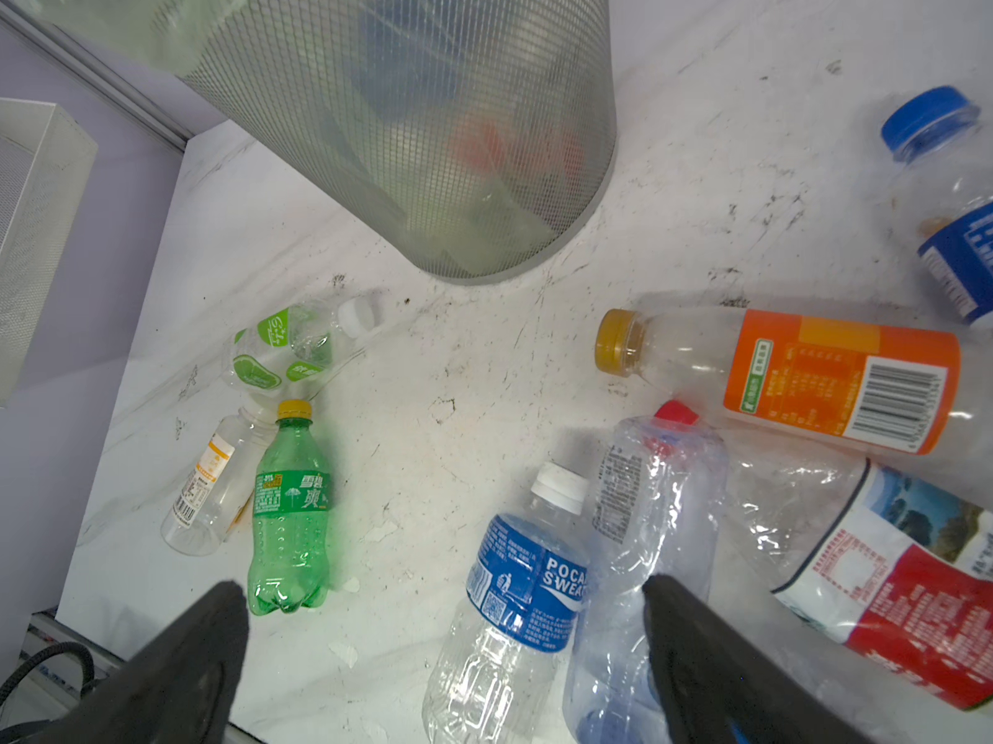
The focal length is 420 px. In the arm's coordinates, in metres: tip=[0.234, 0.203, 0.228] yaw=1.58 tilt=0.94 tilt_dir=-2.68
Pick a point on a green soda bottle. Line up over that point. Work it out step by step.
Green soda bottle: at (288, 515)
Where the gripper would land: (584, 553)
Error right in the picture ≈ -0.224 m
Error up in the picture ≈ 0.019 m
Picture right, in the arm's axes = (cos(yaw), sin(yaw)) = (cos(1.58), sin(1.58)) = (-0.009, 1.000)
Picture up, in the arm's axes = (-sin(yaw), cos(yaw)) = (-1.000, -0.009)
Move = error right × picture right + error up × picture up = -0.224 × (-0.009, 1.000) + 0.019 × (-1.000, -0.009) = (-0.017, -0.224) m
Goal = tip + move = (0.234, 0.203) + (-0.017, -0.224) = (0.217, -0.021) m
Length of the move = √((-0.017)² + (-0.224)²) = 0.225 m
Lined up before the move (within 0.02 m)? 0.225 ≥ 0.02, so no
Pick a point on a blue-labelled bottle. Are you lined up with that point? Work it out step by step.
Blue-labelled bottle: at (521, 593)
Where the gripper would land: (584, 553)
Error right in the picture ≈ -0.035 m
Error up in the picture ≈ -0.020 m
Picture right, in the arm's axes = (cos(yaw), sin(yaw)) = (cos(1.58), sin(1.58)) = (-0.009, 1.000)
Picture up, in the arm's axes = (-sin(yaw), cos(yaw)) = (-1.000, -0.009)
Move = error right × picture right + error up × picture up = -0.035 × (-0.009, 1.000) + (-0.020) × (-1.000, -0.009) = (0.020, -0.035) m
Goal = tip + move = (0.234, 0.203) + (0.020, -0.035) = (0.254, 0.168) m
Length of the move = √(0.020² + (-0.035)²) = 0.040 m
Lined up (within 0.02 m)? 0.040 ≥ 0.02, so no
